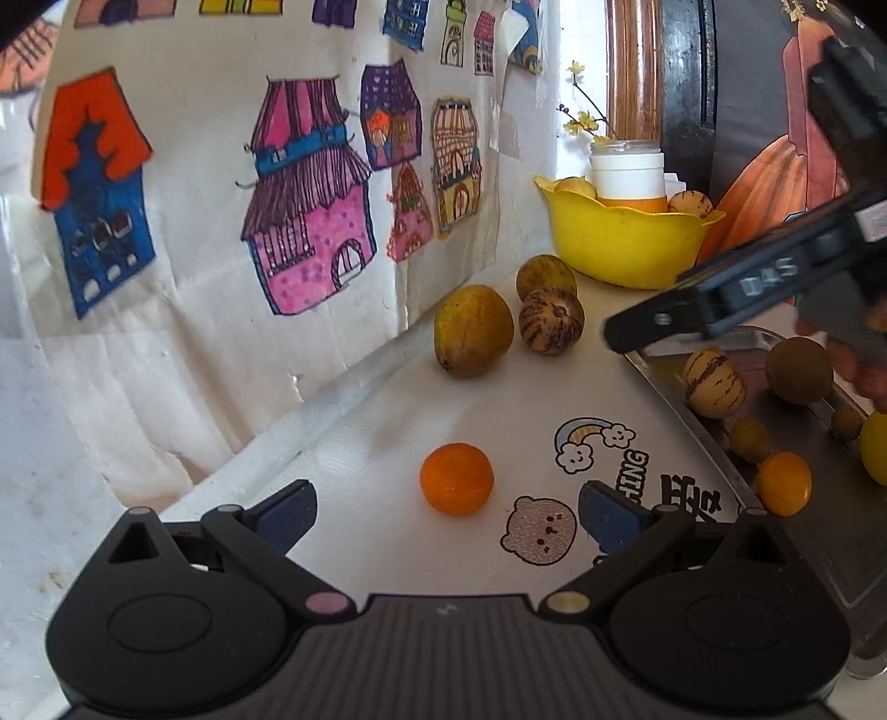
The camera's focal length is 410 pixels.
Q1. Does the brown-yellow fruit at column 472, row 323 fit in 2.2 centimeters of space side to side?
A1. No.

Q2. The yellow bowl or the brown-yellow fruit at column 472, row 323: which one is nearer the camera?
A2. The brown-yellow fruit.

Q3. Does the small orange at column 457, row 473 have a width larger than 2 centimeters?
A3. Yes.

